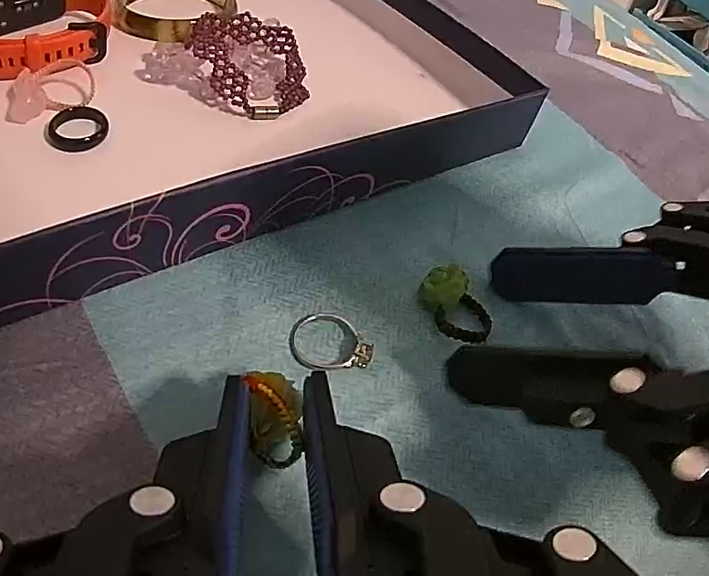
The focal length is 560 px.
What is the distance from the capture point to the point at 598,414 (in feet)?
0.387

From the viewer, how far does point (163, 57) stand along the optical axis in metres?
0.212

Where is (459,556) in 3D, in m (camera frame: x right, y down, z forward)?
(0.015, 0.037, 0.070)

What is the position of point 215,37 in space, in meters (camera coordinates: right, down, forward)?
(-0.055, -0.102, 0.207)

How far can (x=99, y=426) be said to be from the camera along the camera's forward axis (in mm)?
121

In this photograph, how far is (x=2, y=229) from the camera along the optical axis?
5.66 inches

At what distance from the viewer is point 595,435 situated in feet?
0.518

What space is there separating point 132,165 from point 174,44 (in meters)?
0.084

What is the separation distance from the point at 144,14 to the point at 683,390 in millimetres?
269

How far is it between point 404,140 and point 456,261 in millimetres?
44

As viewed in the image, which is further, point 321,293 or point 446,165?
point 446,165

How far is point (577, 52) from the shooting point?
343 millimetres

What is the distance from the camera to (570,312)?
18.7 cm

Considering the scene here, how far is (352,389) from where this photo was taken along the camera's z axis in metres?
0.148

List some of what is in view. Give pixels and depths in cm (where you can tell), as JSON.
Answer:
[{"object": "orange-green ring", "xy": [271, 411]}, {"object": "dark blue tray", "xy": [131, 243], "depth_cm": 13.5}, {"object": "orange watch", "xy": [34, 27]}, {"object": "amber bangle", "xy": [174, 5]}, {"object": "black ring", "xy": [76, 132]}, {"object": "purple bead bracelet", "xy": [249, 65]}]

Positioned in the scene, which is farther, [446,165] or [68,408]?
[446,165]

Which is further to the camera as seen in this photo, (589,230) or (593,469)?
(589,230)
